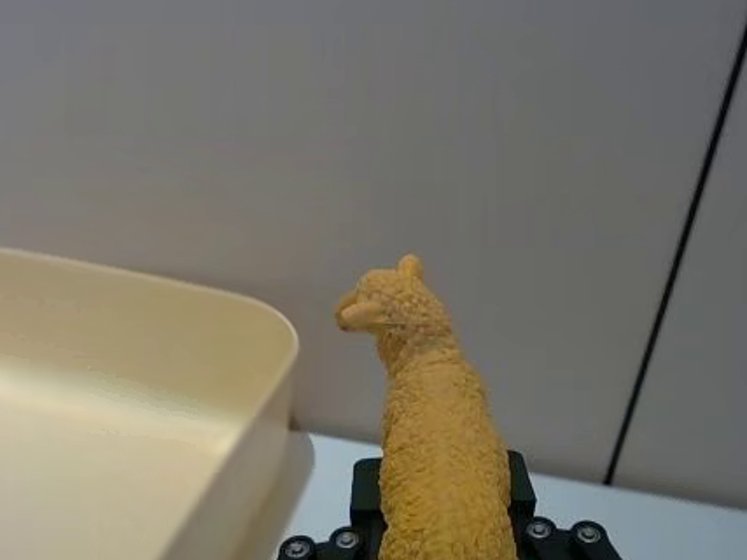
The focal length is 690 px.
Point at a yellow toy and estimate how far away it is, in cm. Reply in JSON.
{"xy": [448, 550], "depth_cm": 13.8}
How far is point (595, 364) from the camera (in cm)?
34.0
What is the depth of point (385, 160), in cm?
30.5
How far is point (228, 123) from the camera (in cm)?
30.9
